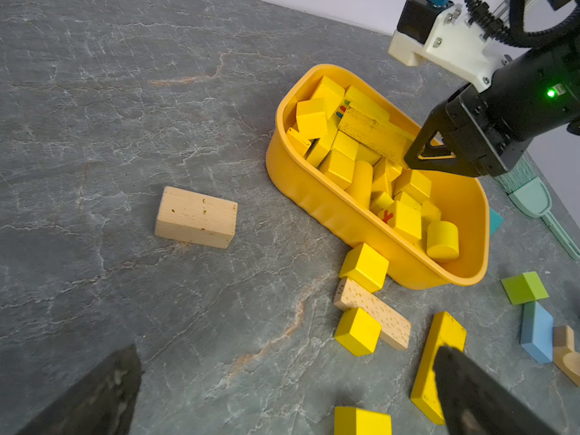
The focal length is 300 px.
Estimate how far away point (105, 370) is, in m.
0.082
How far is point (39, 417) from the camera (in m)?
0.067
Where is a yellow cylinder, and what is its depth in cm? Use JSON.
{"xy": [443, 235], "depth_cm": 32.0}
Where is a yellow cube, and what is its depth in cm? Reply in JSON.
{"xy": [362, 428], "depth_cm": 21.1}
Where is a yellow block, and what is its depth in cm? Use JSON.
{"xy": [359, 329], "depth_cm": 24.9}
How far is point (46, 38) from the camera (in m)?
0.293
